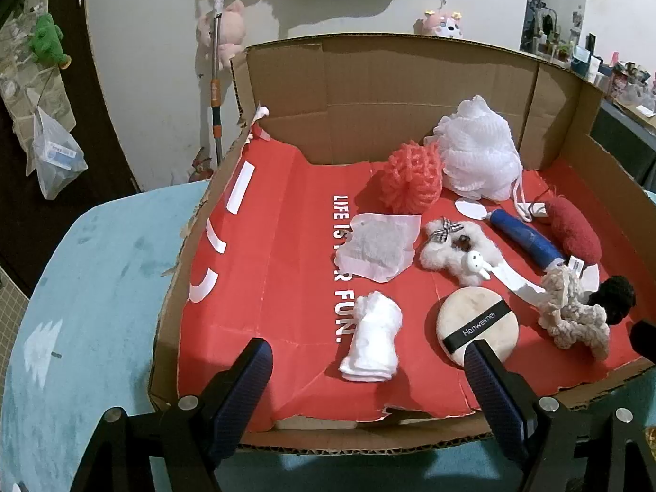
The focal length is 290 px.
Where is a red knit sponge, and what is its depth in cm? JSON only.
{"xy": [412, 173], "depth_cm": 19.9}
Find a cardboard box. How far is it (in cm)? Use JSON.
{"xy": [344, 98], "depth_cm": 24.0}
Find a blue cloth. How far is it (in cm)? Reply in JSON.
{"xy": [430, 489], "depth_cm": 11.8}
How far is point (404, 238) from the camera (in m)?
0.210
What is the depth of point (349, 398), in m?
0.146
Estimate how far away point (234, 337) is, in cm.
14.8
